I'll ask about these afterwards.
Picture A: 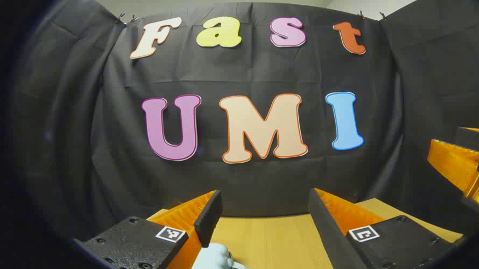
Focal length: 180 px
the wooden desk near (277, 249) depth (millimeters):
454
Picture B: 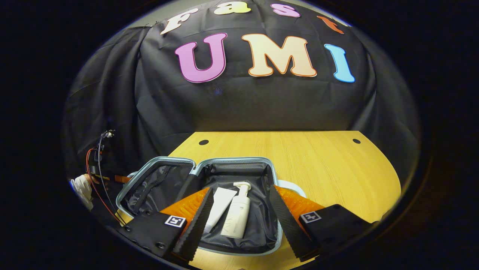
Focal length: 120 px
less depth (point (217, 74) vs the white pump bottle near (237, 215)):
white pump bottle near (237, 215)
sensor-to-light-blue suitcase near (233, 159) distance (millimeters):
381
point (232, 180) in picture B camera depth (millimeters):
371
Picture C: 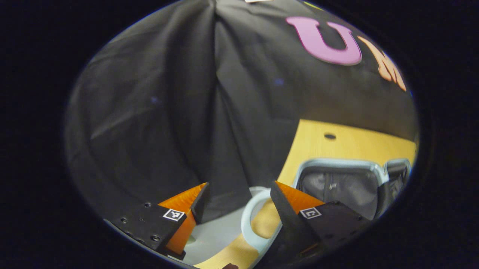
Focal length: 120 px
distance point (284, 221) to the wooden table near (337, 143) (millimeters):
461
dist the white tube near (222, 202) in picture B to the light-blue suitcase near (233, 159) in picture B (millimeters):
159
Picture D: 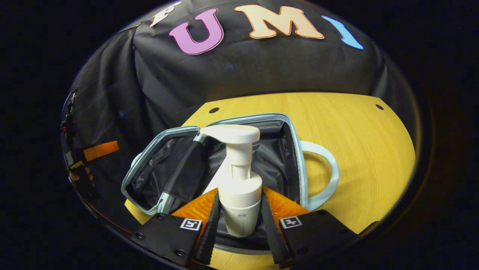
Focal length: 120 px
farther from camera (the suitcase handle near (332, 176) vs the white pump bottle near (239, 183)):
suitcase handle
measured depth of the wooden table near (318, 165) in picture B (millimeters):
402
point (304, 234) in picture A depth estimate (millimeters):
520
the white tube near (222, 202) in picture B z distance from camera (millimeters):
277
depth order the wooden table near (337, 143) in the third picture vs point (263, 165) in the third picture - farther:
point (263, 165) in the third picture
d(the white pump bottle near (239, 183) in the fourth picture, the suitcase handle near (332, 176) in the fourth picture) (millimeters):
220
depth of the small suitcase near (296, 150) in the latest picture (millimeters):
217
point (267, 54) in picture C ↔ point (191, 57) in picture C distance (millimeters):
321
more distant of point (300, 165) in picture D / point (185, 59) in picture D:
point (185, 59) in picture D
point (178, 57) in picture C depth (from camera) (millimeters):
321
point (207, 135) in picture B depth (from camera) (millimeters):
749
